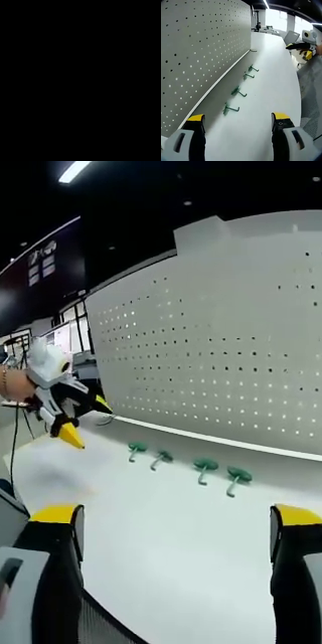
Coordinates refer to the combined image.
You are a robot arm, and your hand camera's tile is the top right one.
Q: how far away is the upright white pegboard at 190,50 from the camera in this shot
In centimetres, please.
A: Depth: 13.1 centimetres.
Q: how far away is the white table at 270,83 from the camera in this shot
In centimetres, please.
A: Depth: 27.2 centimetres.
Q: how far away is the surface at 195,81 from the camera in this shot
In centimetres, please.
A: Depth: 17.7 centimetres.
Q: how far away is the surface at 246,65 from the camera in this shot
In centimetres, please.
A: Depth: 36.9 centimetres.
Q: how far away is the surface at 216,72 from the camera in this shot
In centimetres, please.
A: Depth: 26.2 centimetres.
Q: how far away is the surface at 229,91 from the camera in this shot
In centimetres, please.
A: Depth: 25.0 centimetres.
